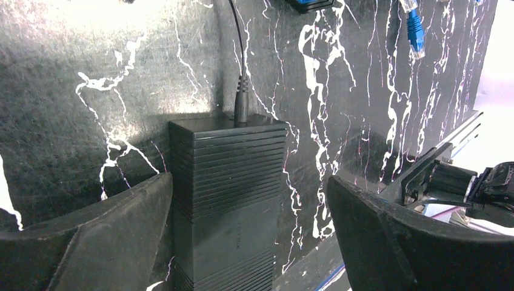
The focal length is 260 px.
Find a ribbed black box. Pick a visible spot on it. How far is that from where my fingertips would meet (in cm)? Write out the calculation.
Where the fingertips would meet: pixel (248, 179), depth ≈ 14.9 cm
Ribbed black box: pixel (227, 157), depth ≈ 14.1 cm
Forward = object depth − fingertip depth = 14.1 − 14.9 = -0.8 cm
Right of the fingertips ≈ -1.1 cm
Down from the fingertips ≈ -1.3 cm
Straight-line distance = √(forward² + right² + down²) = √((-0.8)² + (-1.1)² + (-1.3)²) = 1.9 cm
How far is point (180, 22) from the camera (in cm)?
13.4
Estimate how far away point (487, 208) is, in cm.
36.3
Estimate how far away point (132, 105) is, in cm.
13.0
